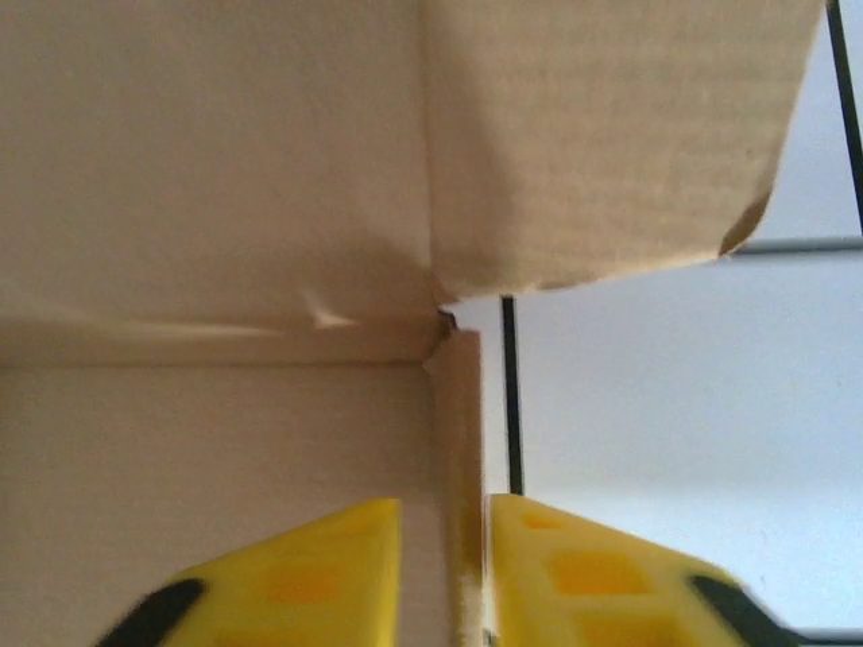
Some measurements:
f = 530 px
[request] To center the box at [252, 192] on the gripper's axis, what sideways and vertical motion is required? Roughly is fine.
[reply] left by 3 centimetres; up by 5 centimetres
